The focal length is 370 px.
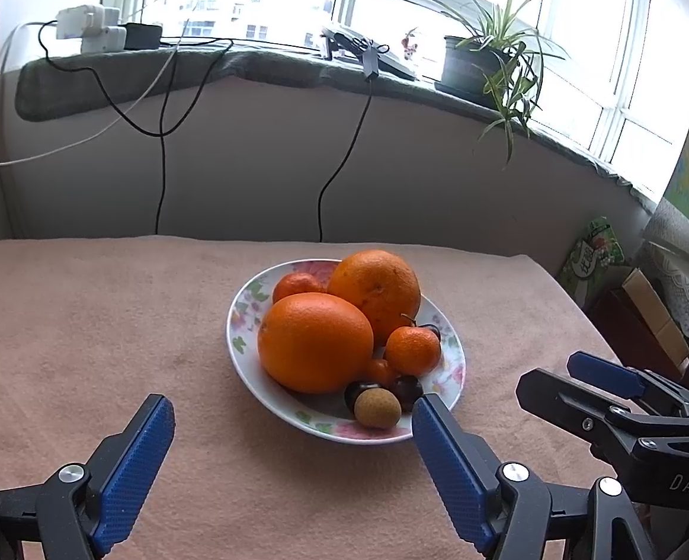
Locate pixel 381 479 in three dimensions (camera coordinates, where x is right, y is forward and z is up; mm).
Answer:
(26, 199, -121)

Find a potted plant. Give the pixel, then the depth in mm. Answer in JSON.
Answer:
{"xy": [490, 61], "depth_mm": 479}

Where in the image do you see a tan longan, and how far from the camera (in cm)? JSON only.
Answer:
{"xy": [377, 408], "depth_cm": 19.9}

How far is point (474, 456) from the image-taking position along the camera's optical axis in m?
0.080

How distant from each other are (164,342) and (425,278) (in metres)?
0.279

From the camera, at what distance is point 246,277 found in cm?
33.1

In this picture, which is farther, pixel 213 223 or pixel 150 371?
pixel 213 223

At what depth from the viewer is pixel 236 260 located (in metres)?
0.346

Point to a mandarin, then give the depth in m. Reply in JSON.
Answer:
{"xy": [412, 351], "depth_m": 0.225}

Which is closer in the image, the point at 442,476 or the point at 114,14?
the point at 442,476

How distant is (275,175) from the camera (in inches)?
18.97

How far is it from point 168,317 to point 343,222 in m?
0.348

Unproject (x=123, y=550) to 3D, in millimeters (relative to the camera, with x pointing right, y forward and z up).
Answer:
(-107, 121, -138)

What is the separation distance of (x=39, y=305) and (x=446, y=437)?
1.046 feet

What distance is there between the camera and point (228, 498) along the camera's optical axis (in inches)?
6.56

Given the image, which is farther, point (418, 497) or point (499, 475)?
point (418, 497)

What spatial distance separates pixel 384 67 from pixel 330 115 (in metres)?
0.335

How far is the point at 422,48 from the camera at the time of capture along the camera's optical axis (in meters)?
1.073

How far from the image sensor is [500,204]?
0.650 metres

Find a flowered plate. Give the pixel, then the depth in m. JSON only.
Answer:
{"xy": [241, 316], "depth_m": 0.250}

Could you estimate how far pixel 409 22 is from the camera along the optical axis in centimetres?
105.8
